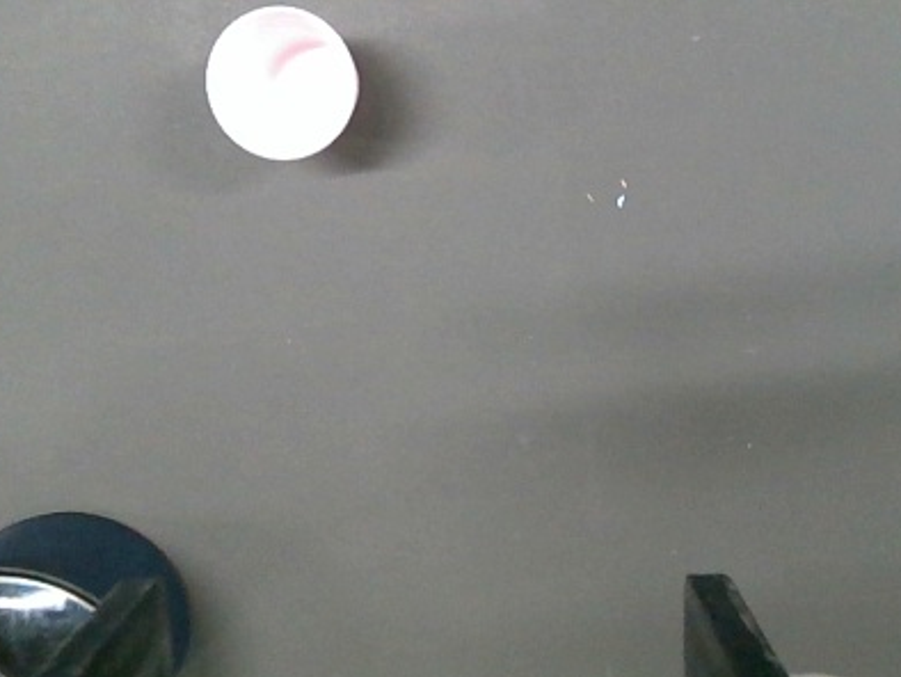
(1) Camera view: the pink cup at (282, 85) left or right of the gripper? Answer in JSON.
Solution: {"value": "left"}
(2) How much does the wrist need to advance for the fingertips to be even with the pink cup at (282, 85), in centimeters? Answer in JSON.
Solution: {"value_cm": 32.0}
